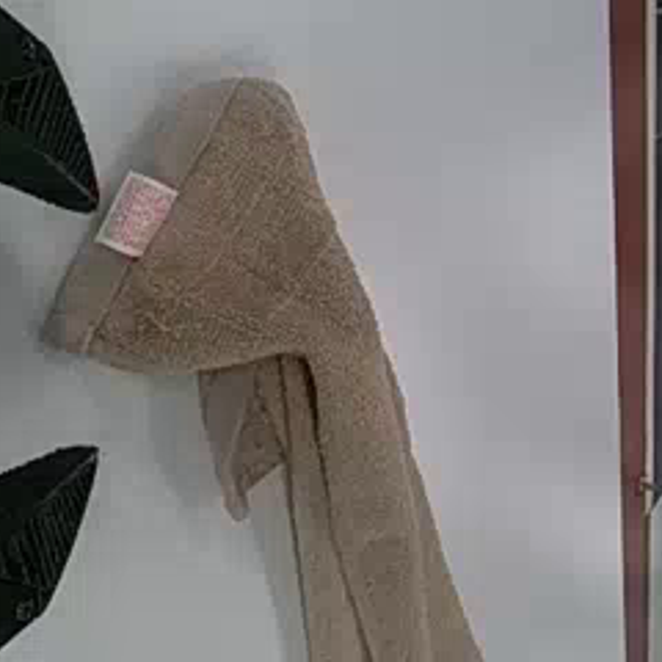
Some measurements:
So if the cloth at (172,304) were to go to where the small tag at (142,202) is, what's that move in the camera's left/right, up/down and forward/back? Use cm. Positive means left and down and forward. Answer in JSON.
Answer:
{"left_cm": 0.9, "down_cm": -3.6, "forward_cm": -1.0}
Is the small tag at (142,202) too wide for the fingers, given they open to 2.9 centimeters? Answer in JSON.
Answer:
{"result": false}
